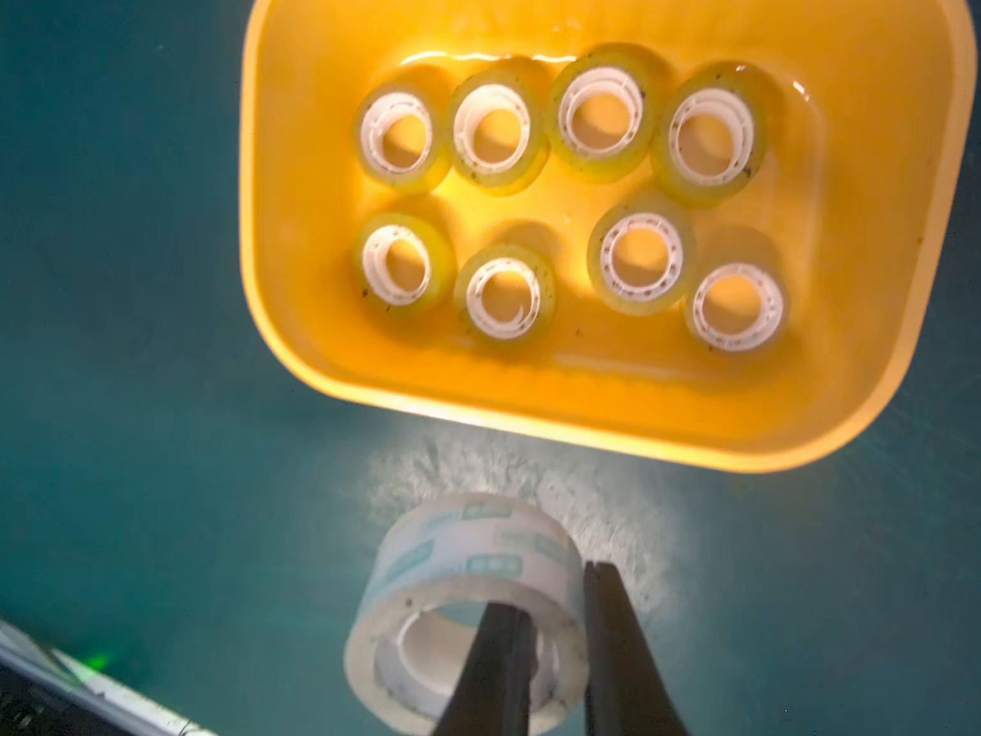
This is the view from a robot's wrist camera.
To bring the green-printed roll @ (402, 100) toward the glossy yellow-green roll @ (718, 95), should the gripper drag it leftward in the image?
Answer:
No
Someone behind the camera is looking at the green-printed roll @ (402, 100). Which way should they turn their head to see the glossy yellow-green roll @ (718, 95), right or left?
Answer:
Right
